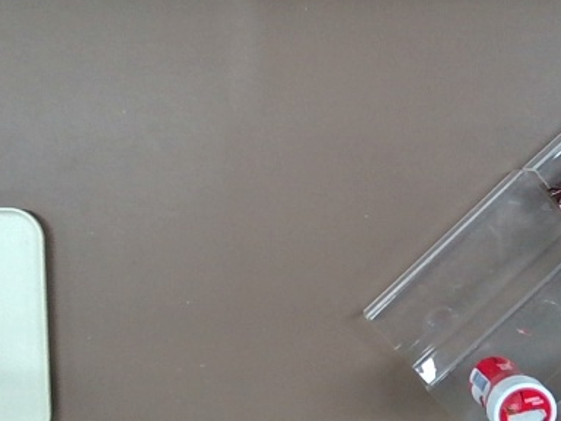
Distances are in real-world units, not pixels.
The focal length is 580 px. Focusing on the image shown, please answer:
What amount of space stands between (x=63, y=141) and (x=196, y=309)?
0.729 ft

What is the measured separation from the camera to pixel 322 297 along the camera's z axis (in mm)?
615

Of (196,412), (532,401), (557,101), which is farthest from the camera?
(196,412)

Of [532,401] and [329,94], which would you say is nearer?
[532,401]

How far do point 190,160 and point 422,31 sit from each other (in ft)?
0.894

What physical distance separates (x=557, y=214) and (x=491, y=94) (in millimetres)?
144

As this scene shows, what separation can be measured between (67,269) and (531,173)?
49.8 centimetres

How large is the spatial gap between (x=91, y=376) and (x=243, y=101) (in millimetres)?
339

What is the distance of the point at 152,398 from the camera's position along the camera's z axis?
63.5 cm

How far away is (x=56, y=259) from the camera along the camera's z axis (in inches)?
25.09

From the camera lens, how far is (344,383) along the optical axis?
2.015 ft

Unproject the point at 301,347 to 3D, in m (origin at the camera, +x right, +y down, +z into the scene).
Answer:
(0.023, 0.148, 0.618)

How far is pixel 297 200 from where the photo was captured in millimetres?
614

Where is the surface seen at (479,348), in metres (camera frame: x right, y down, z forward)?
(0.212, 0.147, 0.595)

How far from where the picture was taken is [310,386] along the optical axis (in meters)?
0.618

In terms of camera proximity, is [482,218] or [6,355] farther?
[6,355]

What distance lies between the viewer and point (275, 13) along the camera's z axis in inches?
23.94

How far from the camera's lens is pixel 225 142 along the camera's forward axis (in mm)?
618

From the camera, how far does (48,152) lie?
24.99 inches

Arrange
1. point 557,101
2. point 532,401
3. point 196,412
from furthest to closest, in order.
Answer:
point 196,412 > point 557,101 > point 532,401

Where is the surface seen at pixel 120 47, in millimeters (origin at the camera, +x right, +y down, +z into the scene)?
(-161, -165, 624)

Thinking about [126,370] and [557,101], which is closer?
[557,101]

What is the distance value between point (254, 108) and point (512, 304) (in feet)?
1.116
